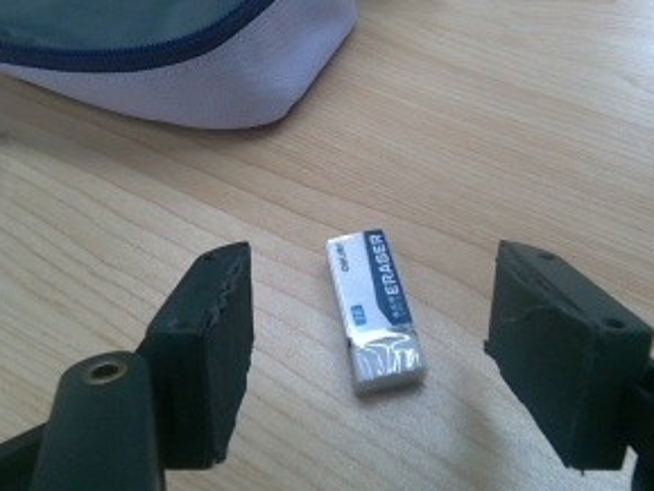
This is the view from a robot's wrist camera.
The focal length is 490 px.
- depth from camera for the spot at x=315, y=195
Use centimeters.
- About 16.5 centimeters.
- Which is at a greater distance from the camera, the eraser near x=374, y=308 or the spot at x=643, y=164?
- That's the spot at x=643, y=164.
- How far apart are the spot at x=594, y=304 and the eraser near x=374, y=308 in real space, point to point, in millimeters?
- Straight line: 60 millimeters.
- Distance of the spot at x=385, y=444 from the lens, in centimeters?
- About 11.8 centimeters from the camera.
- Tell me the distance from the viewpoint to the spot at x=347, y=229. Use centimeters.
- The spot at x=347, y=229 sits about 15.6 centimeters away.
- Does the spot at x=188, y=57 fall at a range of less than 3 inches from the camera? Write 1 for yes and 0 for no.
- 0
